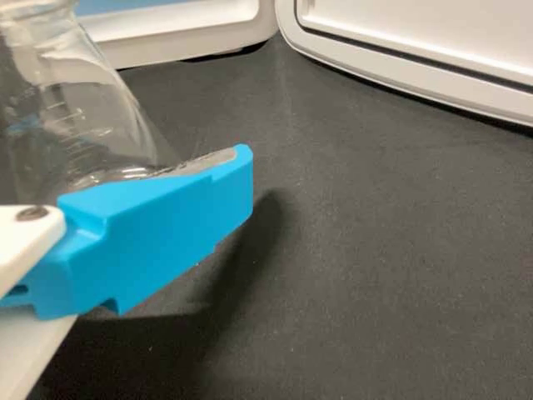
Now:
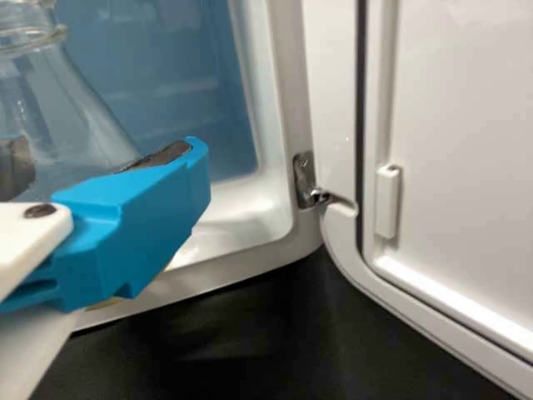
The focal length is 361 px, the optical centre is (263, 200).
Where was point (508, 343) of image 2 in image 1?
[356, 40]
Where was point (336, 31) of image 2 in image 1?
out of view
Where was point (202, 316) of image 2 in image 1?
[199, 63]
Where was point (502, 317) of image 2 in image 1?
[356, 27]
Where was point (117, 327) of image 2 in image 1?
[145, 66]
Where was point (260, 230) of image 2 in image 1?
[238, 16]
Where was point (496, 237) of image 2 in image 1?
out of view
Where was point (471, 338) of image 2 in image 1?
[343, 47]
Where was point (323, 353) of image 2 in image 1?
[268, 72]
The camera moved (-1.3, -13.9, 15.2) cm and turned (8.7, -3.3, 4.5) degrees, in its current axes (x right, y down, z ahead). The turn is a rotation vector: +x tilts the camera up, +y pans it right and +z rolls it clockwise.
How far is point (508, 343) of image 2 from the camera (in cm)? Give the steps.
In image 1: (356, 40)
Lens distortion: small
With the camera's turn undone = (356, 40) rotated by (-8.7, 3.3, -4.5) degrees = (362, 93)
Disparity in y = 93 - 343 = -250 px
Pixels from centre = 93 - 200 = -107 px
Depth = (focal length · move down - pixels from centre · move ahead) / disparity = (361 · (-13.9) - (-107) · 15.2) / (-250) = (-5017.9 - (-1626.4)) / (-250) = -3391.5 / (-250) = 13.6 cm
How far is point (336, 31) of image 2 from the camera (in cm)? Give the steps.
In image 1: out of view, so can't triangulate
Depth by eye ≈ 13.8 cm
